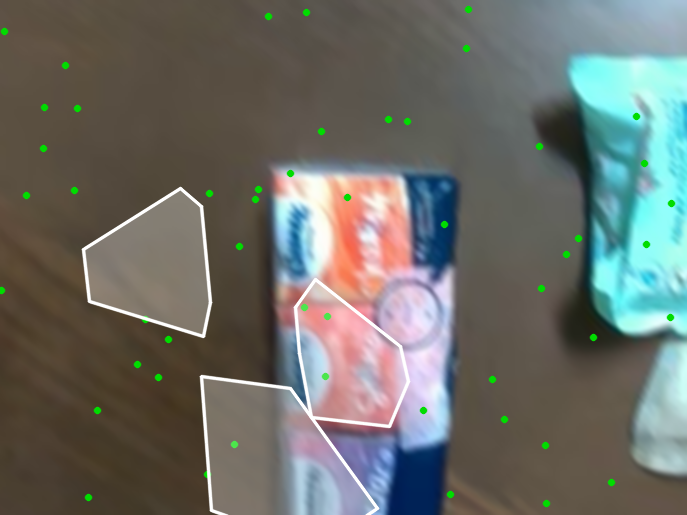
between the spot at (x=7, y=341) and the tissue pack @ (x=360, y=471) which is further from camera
spot at (x=7, y=341)
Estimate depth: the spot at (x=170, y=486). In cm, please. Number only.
45.2
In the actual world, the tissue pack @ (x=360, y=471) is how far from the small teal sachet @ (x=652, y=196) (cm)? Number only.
16.6
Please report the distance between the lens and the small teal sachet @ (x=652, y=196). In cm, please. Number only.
36.4
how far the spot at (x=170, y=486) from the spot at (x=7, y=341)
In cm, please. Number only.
10.0
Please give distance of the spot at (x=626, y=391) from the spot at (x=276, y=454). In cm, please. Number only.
17.0
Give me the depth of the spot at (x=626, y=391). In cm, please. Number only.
41.7
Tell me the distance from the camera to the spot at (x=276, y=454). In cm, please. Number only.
44.3
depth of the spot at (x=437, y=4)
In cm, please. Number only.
41.4
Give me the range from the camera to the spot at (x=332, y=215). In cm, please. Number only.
37.1
